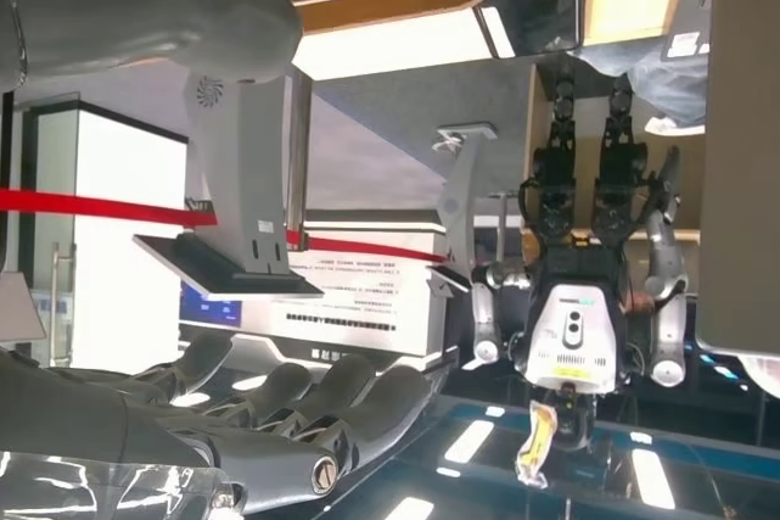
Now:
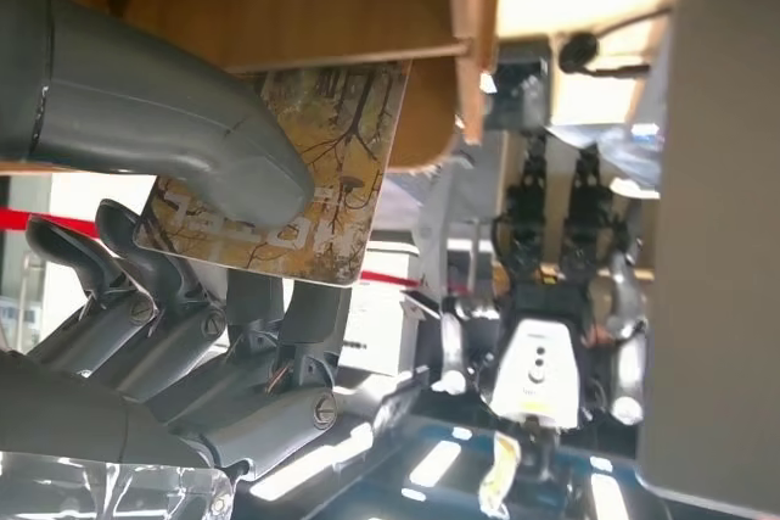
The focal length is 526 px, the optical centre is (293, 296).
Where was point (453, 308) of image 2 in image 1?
[483, 277]
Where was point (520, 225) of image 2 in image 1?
[549, 188]
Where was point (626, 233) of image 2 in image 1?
[663, 191]
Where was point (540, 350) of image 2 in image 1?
[574, 314]
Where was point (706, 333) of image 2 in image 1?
[766, 189]
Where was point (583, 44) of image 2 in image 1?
out of view
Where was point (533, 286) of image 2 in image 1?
[565, 250]
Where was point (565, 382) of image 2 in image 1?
[601, 347]
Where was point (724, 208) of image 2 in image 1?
out of view
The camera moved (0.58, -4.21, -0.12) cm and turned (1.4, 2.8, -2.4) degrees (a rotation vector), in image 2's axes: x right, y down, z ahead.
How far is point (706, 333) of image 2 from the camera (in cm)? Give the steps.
In image 1: (766, 189)
Lens distortion: small
With the camera's turn undone = (766, 189) rotated by (-1.4, -2.8, 2.4) degrees = (723, 225)
Parallax in y = 225 - 333 = -108 px
Pixels from centre = 225 - 296 = -71 px
Depth = (focal length × move down - pixels from centre × move ahead) / parallax = (526 × (-4.21) - (-71) × (-0.12)) / (-108) = (-2214.46 - 8.52) / (-108) = -2222.98 / (-108) = 20.6 cm
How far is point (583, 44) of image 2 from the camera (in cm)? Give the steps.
In image 1: out of view, so can't triangulate
Depth ≈ 31.9 cm
